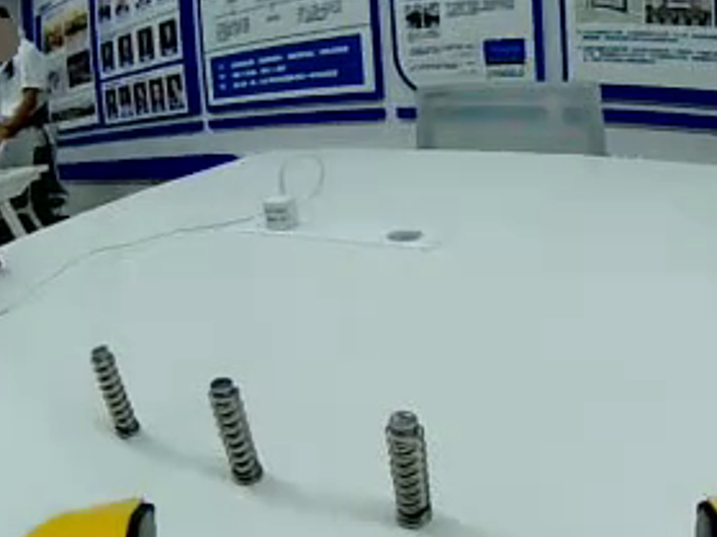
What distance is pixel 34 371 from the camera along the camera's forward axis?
0.389 meters

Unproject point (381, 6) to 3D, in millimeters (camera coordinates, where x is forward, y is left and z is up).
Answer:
(2247, -79, 1182)

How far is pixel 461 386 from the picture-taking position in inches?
12.72

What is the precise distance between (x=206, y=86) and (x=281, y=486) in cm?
304.7

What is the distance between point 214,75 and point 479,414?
298.9 cm

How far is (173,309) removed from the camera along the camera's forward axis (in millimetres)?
484

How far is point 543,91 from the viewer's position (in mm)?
1113

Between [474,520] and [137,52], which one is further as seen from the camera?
[137,52]

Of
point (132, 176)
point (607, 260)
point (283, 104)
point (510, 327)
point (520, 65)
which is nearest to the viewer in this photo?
point (510, 327)

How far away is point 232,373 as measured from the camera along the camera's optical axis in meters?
0.366

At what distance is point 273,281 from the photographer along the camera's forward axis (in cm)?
52.6

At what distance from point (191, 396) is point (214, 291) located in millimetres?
186

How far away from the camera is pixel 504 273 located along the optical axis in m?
0.481

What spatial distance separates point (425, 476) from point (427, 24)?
2285mm

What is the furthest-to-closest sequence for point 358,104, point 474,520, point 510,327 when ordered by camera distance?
point 358,104 → point 510,327 → point 474,520

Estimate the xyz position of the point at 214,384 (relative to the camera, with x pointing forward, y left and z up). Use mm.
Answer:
(251, 70, -55)

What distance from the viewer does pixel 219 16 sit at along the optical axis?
271.9cm

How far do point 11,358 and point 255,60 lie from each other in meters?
2.592

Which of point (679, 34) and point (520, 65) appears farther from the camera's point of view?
point (520, 65)

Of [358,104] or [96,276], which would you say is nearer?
[96,276]

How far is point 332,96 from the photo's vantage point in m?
2.555

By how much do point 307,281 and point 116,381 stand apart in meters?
0.243

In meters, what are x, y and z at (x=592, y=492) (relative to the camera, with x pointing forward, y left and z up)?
(0.221, -0.107, -0.106)
